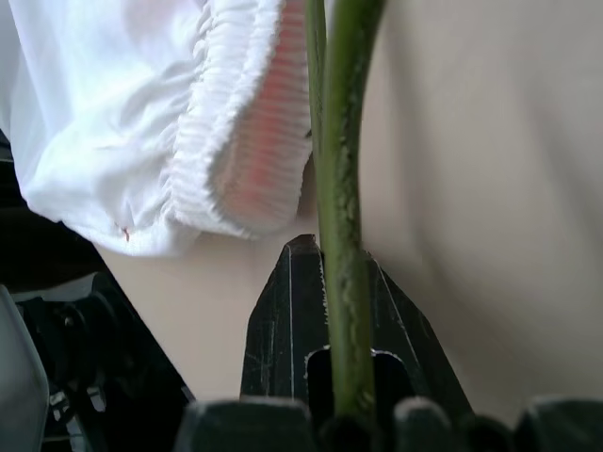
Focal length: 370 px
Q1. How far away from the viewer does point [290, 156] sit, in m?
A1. Point [290, 156] sits about 0.103 m away.

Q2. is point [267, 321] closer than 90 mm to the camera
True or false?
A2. true

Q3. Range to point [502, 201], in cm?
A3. 8.1 cm from the camera.

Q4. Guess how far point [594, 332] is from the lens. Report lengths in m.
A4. The depth is 0.074 m.

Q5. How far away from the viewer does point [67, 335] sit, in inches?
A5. Approximately 12.8 in.

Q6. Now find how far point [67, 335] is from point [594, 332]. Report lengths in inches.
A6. My estimate is 14.6 in.

